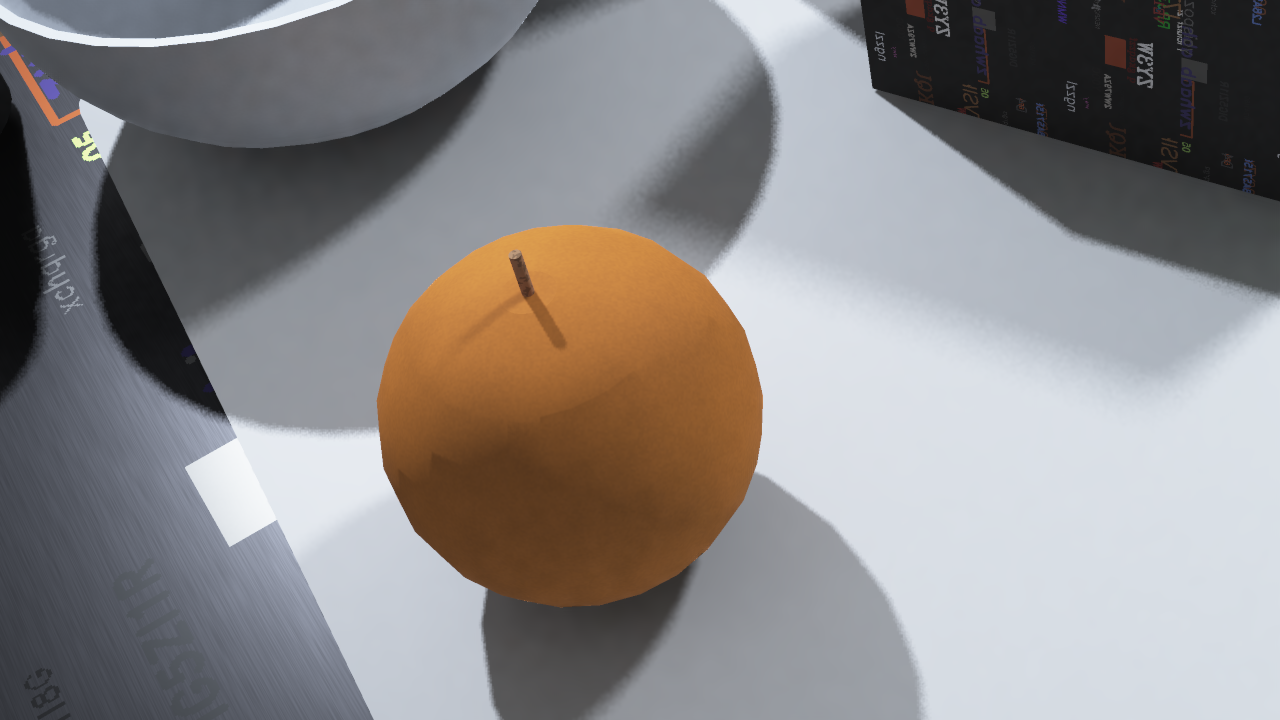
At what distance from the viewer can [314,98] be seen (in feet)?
1.46

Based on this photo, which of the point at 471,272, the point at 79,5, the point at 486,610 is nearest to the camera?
the point at 471,272

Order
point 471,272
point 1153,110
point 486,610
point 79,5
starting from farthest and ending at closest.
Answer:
point 79,5, point 1153,110, point 486,610, point 471,272

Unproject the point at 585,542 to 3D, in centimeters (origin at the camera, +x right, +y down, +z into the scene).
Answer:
(-1.0, 3.4, 34.0)

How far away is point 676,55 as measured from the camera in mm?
501

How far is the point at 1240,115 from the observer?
1.339ft

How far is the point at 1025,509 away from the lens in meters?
0.38

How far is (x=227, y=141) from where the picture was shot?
471mm

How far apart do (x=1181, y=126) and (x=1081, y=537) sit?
109 mm

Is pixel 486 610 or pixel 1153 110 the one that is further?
pixel 1153 110

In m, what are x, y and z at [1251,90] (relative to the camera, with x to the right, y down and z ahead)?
(0.134, -0.059, 0.401)

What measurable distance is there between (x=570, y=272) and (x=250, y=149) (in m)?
0.19

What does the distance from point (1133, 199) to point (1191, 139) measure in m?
0.02

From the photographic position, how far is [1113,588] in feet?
1.18

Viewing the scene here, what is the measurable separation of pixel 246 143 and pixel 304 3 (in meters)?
0.09

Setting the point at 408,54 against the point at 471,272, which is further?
the point at 408,54

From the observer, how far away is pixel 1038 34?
1.400 ft

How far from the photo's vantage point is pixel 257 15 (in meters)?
0.55

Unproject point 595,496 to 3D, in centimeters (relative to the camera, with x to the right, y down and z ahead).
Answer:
(-0.8, 2.5, 33.6)

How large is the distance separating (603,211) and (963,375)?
0.11 m

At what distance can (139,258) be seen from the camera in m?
0.49

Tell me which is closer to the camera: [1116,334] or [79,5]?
[1116,334]

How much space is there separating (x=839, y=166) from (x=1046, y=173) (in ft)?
0.17
